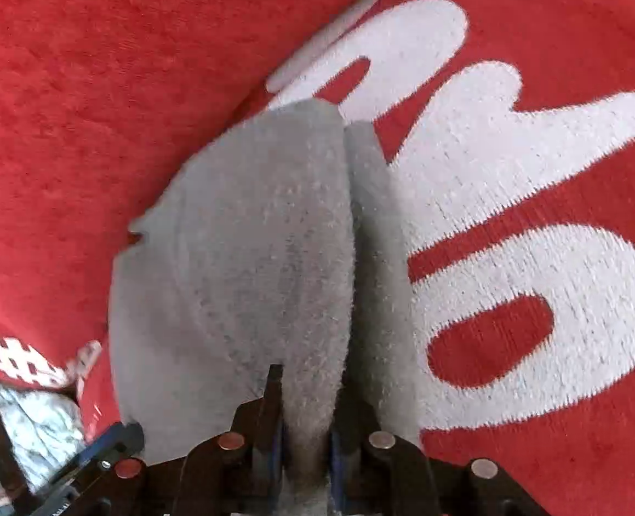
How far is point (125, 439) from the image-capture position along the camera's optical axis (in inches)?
7.31

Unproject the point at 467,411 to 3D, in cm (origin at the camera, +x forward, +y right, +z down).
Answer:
(11.3, 5.9, 5.8)

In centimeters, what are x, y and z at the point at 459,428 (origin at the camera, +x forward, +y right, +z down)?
(11.3, 5.7, 6.6)

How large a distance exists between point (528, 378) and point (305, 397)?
0.266 ft

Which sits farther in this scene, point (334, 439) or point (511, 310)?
point (511, 310)

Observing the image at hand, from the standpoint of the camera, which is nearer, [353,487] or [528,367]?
[353,487]

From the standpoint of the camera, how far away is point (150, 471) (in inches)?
2.50

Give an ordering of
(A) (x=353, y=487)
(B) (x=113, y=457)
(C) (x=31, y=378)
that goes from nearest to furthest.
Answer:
(A) (x=353, y=487)
(B) (x=113, y=457)
(C) (x=31, y=378)

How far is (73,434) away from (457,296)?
1.065m

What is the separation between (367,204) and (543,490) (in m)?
0.139

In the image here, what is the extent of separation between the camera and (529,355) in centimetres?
10.1

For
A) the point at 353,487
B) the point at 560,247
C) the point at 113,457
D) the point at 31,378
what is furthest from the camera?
the point at 31,378

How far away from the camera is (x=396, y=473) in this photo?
0.061 meters

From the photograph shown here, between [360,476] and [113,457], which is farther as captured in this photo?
[113,457]

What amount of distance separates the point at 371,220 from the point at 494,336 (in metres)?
0.067

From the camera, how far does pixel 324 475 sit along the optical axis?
86mm

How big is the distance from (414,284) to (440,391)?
0.149 feet

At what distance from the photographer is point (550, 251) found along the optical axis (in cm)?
10.2

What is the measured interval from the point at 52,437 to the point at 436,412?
1094 mm

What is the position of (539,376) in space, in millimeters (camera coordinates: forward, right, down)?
(97, 81, 40)

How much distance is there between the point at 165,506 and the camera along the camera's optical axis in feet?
0.181

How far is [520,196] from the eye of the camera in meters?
0.112

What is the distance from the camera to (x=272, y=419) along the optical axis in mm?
81
